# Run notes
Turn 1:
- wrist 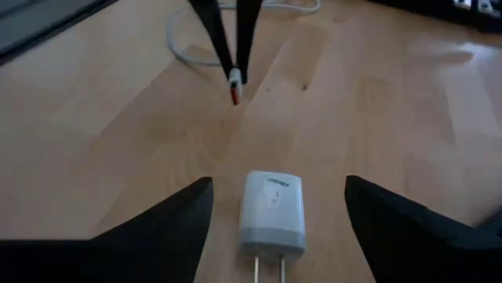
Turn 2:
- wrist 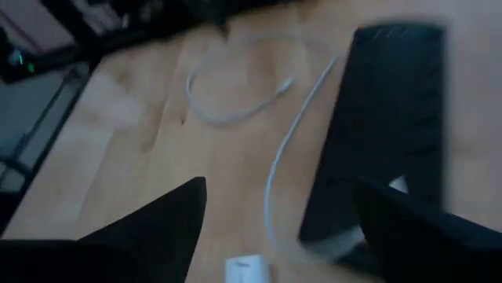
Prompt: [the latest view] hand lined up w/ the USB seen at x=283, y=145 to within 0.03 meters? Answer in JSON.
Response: {"estimate": false}

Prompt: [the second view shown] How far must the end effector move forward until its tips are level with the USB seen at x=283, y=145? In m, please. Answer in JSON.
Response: {"estimate_m": 0.163}

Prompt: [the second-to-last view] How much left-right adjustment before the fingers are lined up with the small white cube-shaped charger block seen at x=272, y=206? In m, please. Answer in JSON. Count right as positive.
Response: {"right_m": -0.002}

